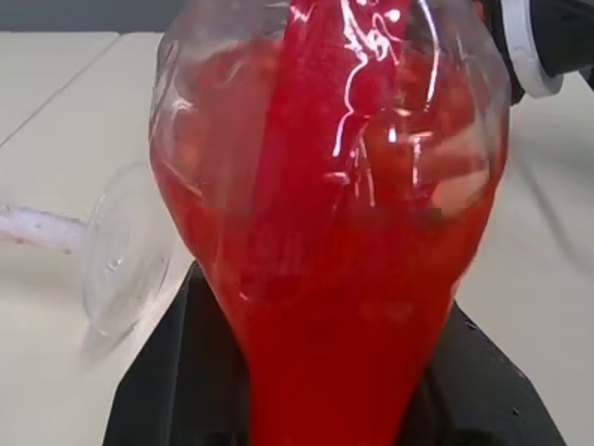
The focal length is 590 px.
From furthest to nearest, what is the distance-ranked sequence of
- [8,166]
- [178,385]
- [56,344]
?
[8,166] > [56,344] > [178,385]

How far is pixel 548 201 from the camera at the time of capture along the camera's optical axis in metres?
0.301

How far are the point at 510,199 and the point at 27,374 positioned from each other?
0.235 metres

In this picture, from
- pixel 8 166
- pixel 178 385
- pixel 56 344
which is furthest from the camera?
pixel 8 166

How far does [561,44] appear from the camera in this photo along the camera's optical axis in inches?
10.06

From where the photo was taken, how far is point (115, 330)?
235 mm

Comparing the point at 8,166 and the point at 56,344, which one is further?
the point at 8,166

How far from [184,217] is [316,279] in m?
0.016

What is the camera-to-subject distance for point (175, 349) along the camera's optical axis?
6.4 cm

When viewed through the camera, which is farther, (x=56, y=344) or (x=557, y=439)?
(x=56, y=344)

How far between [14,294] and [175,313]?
0.705 feet

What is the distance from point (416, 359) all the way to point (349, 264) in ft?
0.047

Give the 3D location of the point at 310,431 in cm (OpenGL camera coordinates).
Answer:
(0.1, -2.2, -6.5)

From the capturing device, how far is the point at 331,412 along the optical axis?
6.4 cm

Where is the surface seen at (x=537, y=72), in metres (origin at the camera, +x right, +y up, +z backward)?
(0.107, 0.067, -0.269)

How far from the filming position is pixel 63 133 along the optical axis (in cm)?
38.6

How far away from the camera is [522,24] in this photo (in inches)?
9.93

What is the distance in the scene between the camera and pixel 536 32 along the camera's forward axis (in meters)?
0.253

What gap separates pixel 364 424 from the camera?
2.56 inches

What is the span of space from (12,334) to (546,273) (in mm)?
227

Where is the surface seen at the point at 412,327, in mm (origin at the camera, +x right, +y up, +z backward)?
(12, -11, -62)

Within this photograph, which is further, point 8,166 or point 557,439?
point 8,166
